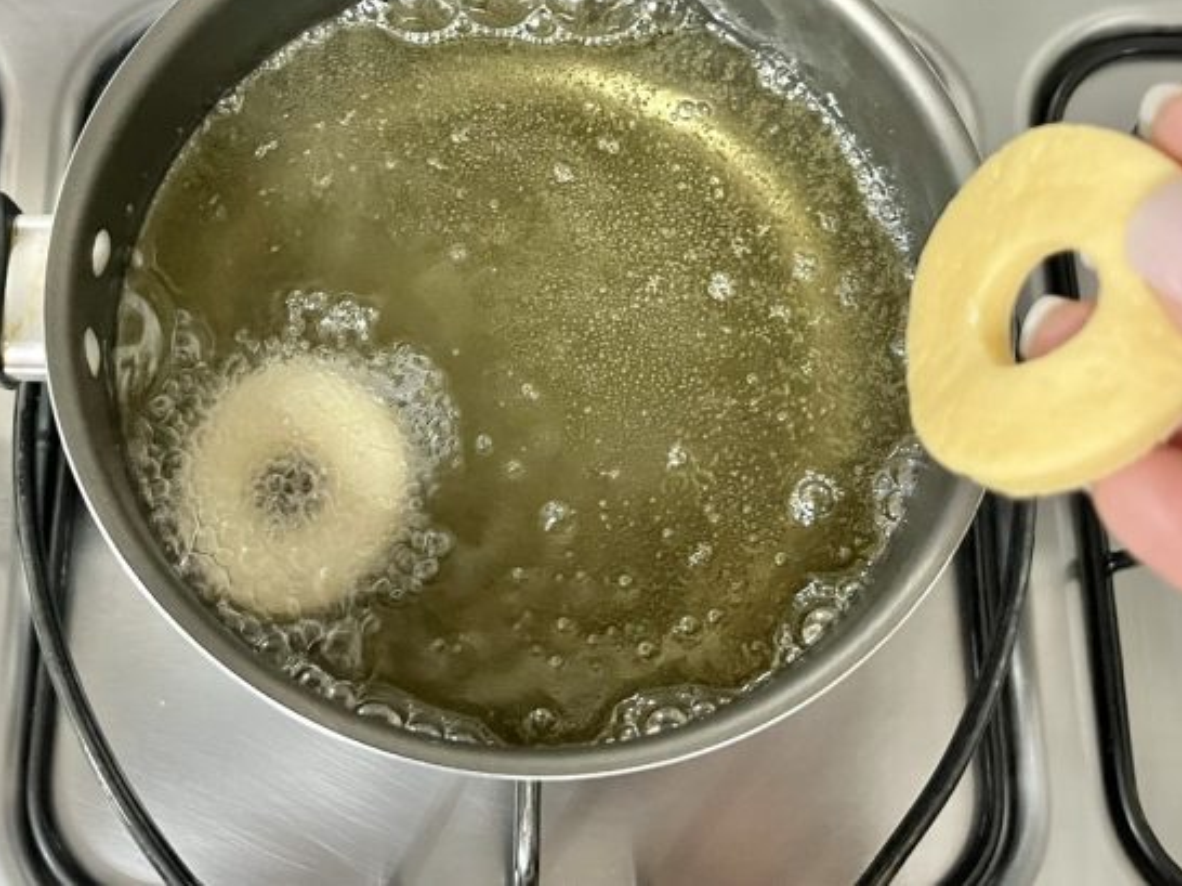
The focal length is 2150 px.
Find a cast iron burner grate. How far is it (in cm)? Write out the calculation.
Location: (57, 676)
Endpoints: (31, 650), (1018, 728)
Size in the image = √((1018 - 31)² + (728 - 650)²) = 990 px
Physical size ≈ 20.5 cm
Distance from the camera = focal length × physical size / size in the image = 2150 × 20.5 / 990 = 44.5 cm
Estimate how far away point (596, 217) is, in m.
0.501
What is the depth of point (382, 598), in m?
0.462
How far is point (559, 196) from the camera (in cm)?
50.3
